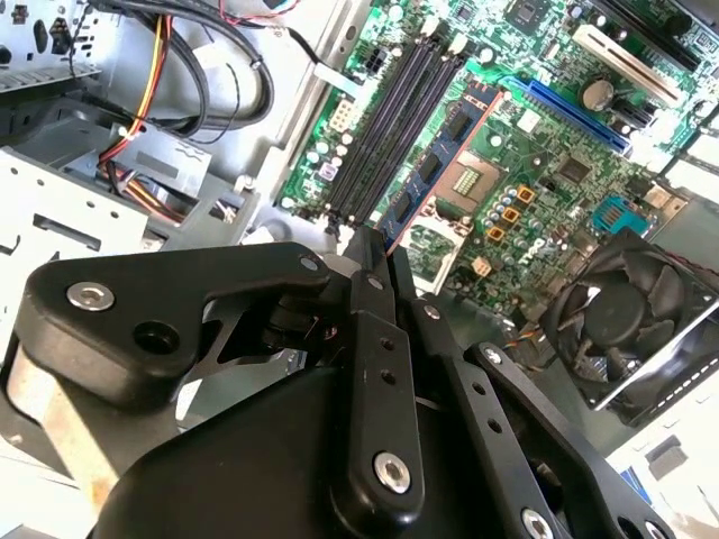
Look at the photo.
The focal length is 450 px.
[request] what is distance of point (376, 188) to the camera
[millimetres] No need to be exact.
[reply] 333 millimeters.
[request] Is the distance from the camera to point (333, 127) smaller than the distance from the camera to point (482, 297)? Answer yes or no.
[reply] Yes.
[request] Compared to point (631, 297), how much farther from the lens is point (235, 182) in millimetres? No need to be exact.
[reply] 69 millimeters.
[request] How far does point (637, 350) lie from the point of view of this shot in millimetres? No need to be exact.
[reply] 256 millimeters.
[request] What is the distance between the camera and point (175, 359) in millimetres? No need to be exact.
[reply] 66 millimeters.
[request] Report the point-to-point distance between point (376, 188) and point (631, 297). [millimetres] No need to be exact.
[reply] 185 millimeters.
